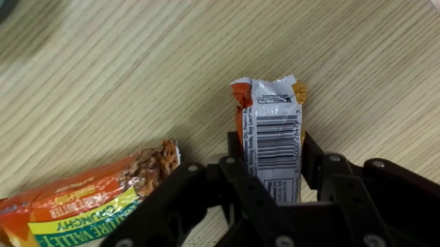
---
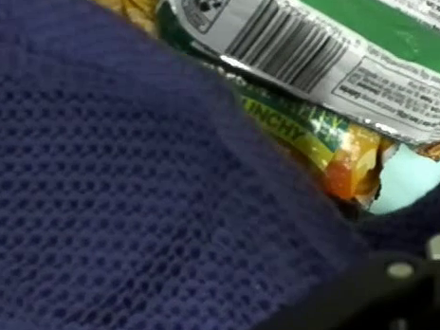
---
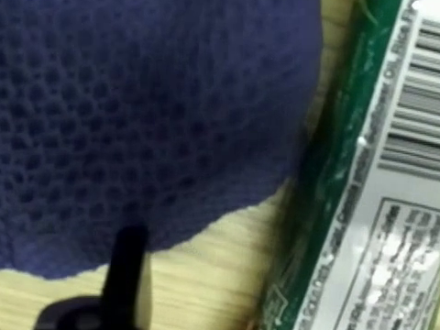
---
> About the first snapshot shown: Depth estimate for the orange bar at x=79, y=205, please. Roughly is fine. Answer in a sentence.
The camera is separated from the orange bar at x=79, y=205 by 0.15 metres.
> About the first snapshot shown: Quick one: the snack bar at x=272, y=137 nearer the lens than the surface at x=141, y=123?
yes
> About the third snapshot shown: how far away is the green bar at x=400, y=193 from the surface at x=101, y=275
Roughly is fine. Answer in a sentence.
Measured point to point, the surface at x=101, y=275 and the green bar at x=400, y=193 are 0.08 metres apart.
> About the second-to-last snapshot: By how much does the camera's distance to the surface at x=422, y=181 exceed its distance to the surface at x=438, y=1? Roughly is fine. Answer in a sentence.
The depth of the surface at x=422, y=181 exceeds that of the surface at x=438, y=1 by 0.06 metres.
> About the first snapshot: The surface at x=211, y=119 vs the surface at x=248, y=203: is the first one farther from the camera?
yes
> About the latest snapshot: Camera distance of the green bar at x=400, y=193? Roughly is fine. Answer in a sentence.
The camera is separated from the green bar at x=400, y=193 by 0.15 metres.
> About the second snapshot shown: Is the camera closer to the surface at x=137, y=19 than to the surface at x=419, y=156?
yes
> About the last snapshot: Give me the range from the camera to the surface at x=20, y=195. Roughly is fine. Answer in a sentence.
Relative to the camera, the surface at x=20, y=195 sits at a depth of 0.16 metres.
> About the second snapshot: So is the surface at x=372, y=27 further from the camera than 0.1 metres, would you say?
yes
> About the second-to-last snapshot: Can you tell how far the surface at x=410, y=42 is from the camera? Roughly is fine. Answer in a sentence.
The distance between the lens and the surface at x=410, y=42 is 0.23 metres.
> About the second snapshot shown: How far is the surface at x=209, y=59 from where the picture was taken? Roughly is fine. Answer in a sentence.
The distance from the camera to the surface at x=209, y=59 is 0.23 metres.
